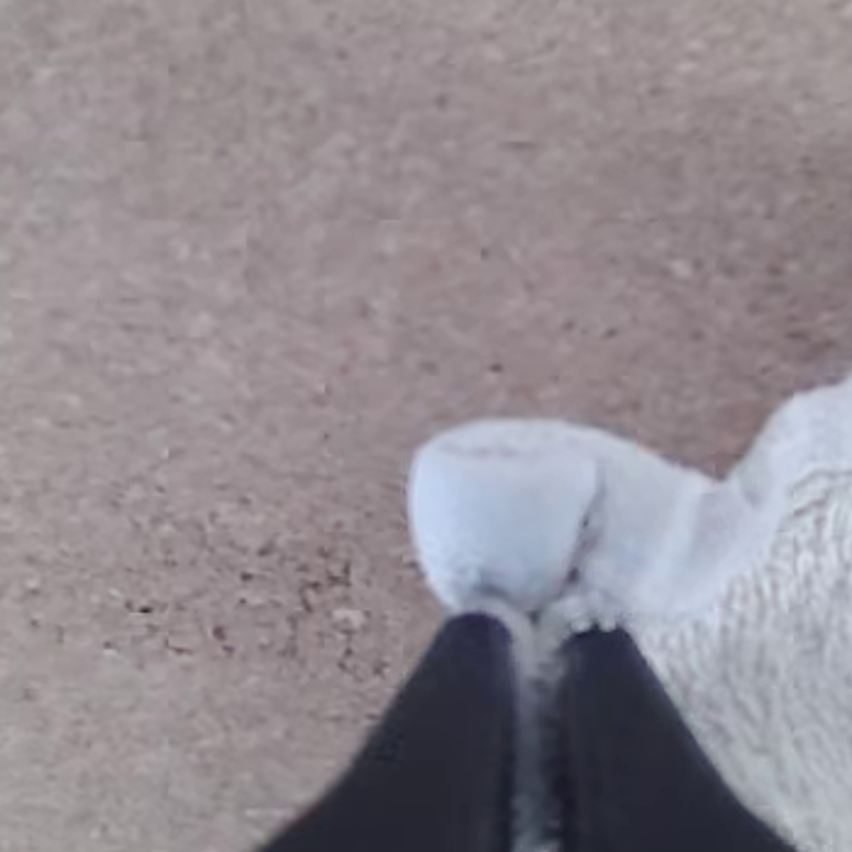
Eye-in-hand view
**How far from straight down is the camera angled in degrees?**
16 deg.

